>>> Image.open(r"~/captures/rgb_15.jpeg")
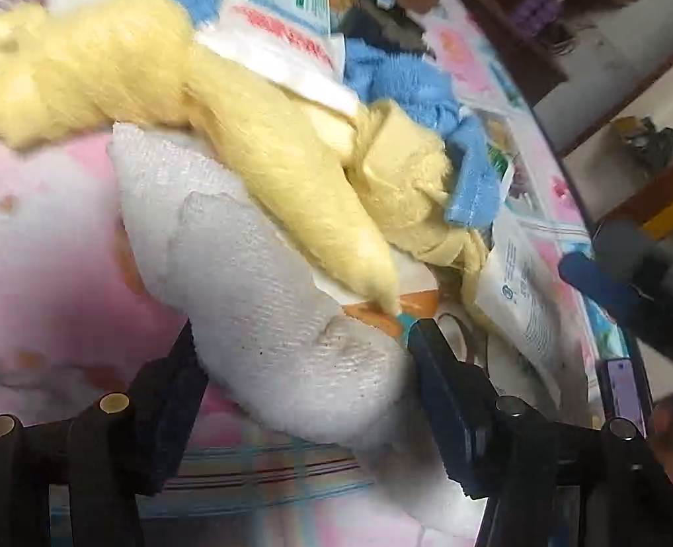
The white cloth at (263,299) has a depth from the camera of 93 millimetres.
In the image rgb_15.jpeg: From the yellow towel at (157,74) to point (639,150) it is 1448 millimetres.
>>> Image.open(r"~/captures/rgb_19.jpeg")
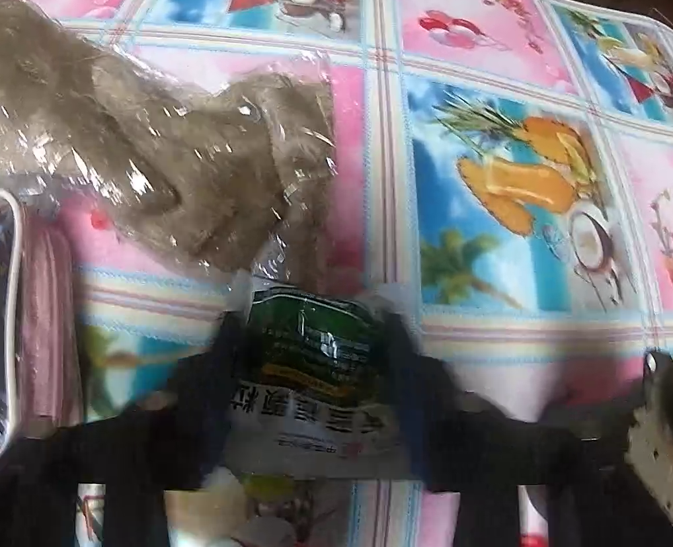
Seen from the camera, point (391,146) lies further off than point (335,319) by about 61 millimetres.
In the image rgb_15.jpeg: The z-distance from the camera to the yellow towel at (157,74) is 122 millimetres.
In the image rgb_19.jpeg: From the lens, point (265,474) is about 120 millimetres away.
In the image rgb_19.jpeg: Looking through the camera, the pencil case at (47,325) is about 102 millimetres away.
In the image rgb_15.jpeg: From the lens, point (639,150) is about 1037 millimetres away.
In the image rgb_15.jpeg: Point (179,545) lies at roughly 90 millimetres from the camera.
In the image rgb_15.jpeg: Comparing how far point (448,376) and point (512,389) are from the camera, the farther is point (512,389).
